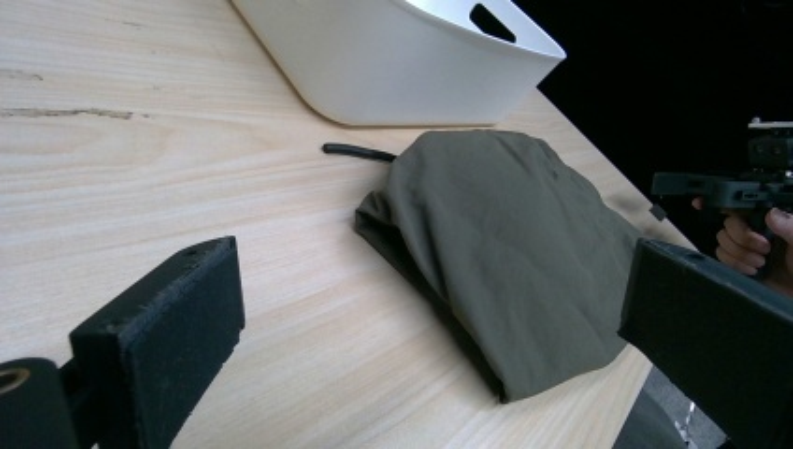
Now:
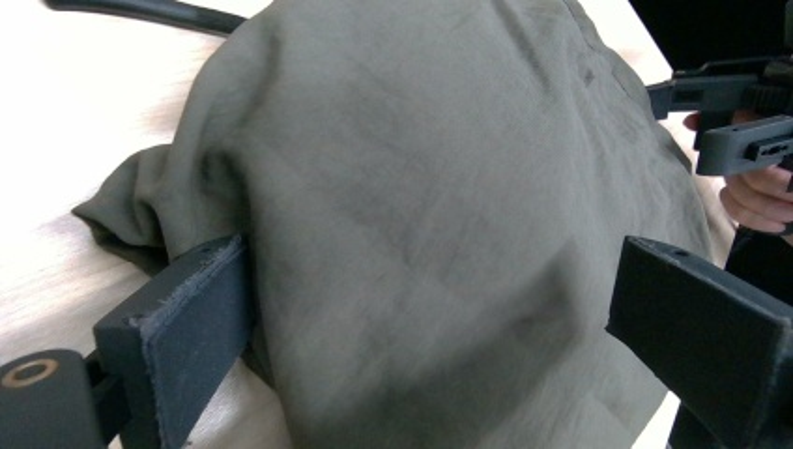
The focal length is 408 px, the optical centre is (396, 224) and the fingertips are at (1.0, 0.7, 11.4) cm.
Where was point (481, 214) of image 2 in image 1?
[509, 215]
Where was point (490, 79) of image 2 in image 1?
[504, 170]
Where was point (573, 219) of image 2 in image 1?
[552, 226]
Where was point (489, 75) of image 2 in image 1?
[503, 168]
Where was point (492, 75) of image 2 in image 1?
[505, 169]
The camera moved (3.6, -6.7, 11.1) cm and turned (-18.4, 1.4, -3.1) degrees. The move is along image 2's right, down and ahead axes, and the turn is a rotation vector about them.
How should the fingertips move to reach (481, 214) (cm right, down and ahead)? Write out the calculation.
In image 1: (509, 215)
Lens distortion: small
Without the rotation = (509, 215) rotated by (18.4, -1.4, 3.1) degrees = (509, 85)
Disparity in y = 85 - 214 = -129 px
Pixels from centre = 85 - 224 = -139 px
Depth = (focal length · move down - pixels from centre · move ahead) / disparity = (408 · (-6.7) - (-139) · 11.1) / (-129) = (-2733.6 - (-1542.9)) / (-129) = -1190.7 / (-129) = 9.2 cm
Right of the camera = (x - centre x) · depth / focal length = (481 - 396) · 9.2 / 408 = 1.9 cm
Down from the camera = (y - centre y) · depth / focal length = (214 - 224) · 9.2 / 408 = -0.2 cm
From the fingertips = (right, down, depth) - fingertips = (1.9, -0.2, 9.2) - (1.0, 0.7, 11.4) = (0.9, -0.9, -2.2) cm
Between the fingers? maybe
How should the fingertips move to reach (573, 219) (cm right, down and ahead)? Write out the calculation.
In image 1: (552, 226)
Lens distortion: small
Without the rotation = (552, 226) rotated by (18.4, -1.4, 3.1) degrees = (551, 100)
Disparity in y = 100 - 219 = -119 px
Pixels from centre = 100 - 224 = -124 px
Depth = (focal length · move down - pixels from centre · move ahead) / disparity = (408 · (-6.7) - (-124) · 11.1) / (-119) = (-2733.6 - (-1376.4)) / (-119) = -1357.2 / (-119) = 11.4 cm
Right of the camera = (x - centre x) · depth / focal length = (573 - 396) · 11.4 / 408 = 4.9 cm
Down from the camera = (y - centre y) · depth / focal length = (219 - 224) · 11.4 / 408 = -0.1 cm
From the fingertips = (right, down, depth) - fingertips = (4.9, -0.1, 11.4) - (1.0, 0.7, 11.4) = (3.9, -0.8, 0.0) cm
Between the fingers? maybe
